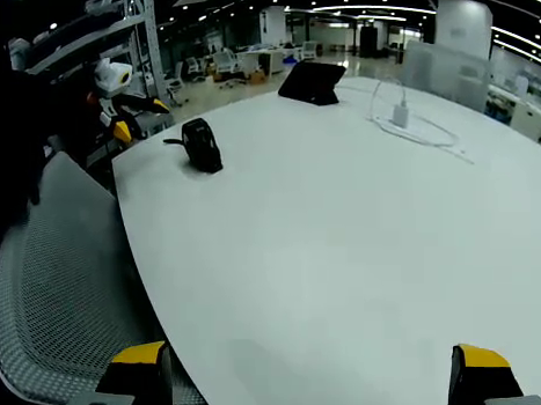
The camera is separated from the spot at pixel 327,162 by 39.8 cm.
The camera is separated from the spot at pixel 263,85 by 357.4 cm.
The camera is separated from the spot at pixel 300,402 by 14.2 cm.
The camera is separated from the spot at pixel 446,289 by 19.4 cm.
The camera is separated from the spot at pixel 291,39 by 484.0 cm.
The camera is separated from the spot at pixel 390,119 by 53.3 cm.
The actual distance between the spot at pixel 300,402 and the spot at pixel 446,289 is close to 18.3 cm.
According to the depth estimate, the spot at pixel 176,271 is 26.3 cm from the camera.
